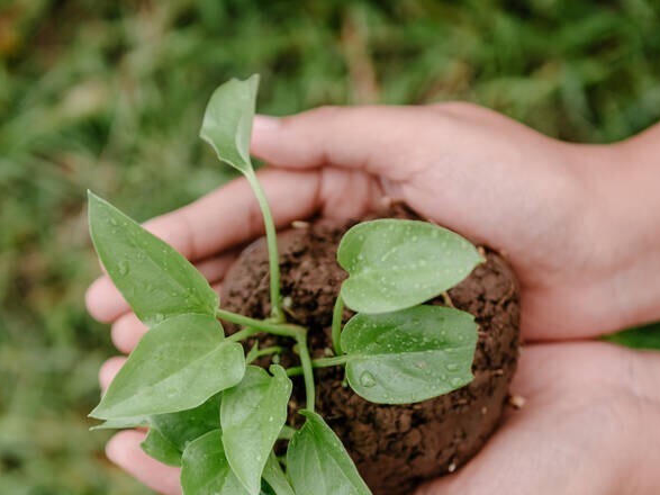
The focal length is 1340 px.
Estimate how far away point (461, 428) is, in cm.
39.5
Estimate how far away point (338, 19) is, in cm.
56.5
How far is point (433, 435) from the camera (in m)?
0.390
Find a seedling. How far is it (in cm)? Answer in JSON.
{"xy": [255, 397], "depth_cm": 34.2}
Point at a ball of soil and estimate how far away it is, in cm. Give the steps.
Position in the image: (355, 417)
Endpoints: (247, 246), (487, 438)
Apparent span = √((487 - 247)² + (438 - 246)²) = 307 px
True span ≈ 8.9 cm
Depth = focal length × true span / apparent span = 1340 × 8.9 / 307 = 38.8 cm
